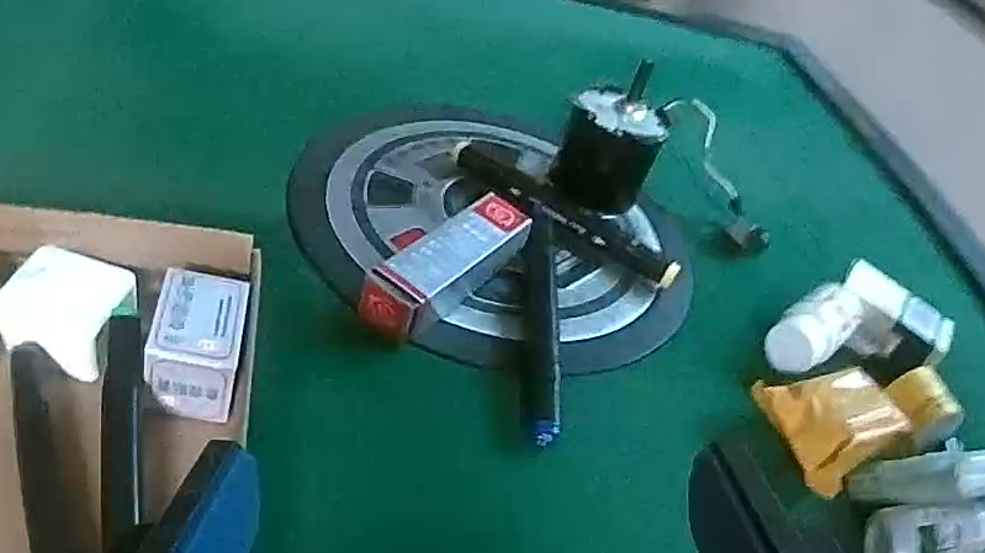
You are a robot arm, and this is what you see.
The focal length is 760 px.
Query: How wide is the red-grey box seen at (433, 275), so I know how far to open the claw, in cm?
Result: 3.5 centimetres
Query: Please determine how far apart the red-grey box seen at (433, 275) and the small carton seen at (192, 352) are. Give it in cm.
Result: 12.0 centimetres
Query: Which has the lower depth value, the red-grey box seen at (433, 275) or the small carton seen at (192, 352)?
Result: The small carton
